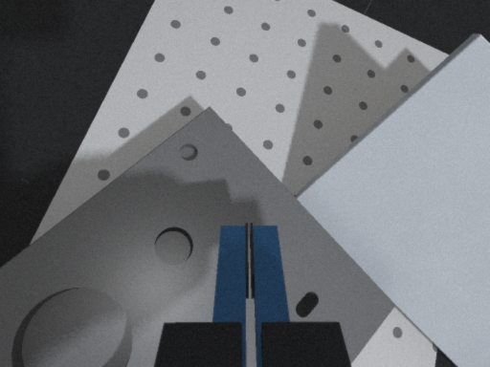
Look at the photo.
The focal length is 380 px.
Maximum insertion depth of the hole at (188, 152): 0.5 cm
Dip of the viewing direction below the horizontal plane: 70 degrees
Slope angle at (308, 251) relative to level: 0 degrees
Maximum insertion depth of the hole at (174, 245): 1.3 cm
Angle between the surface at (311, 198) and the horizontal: 51 degrees
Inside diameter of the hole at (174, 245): 1.7 cm
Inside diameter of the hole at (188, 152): 0.8 cm
